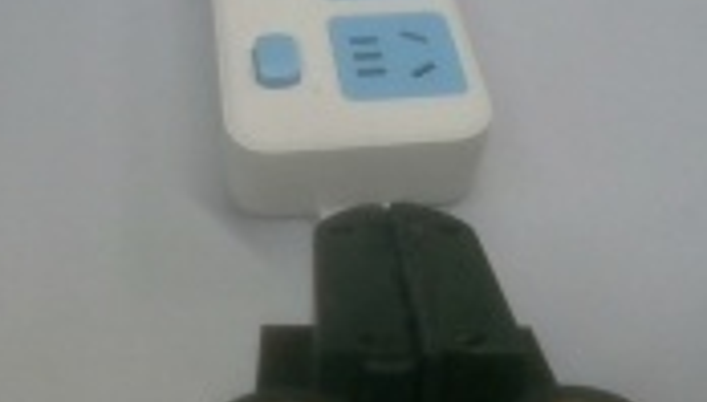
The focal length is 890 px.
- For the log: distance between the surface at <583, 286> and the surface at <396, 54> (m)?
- Approximately 0.080 metres.
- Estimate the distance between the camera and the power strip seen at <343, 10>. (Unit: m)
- Approximately 0.253 metres.
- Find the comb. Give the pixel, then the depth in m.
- Comb not found.
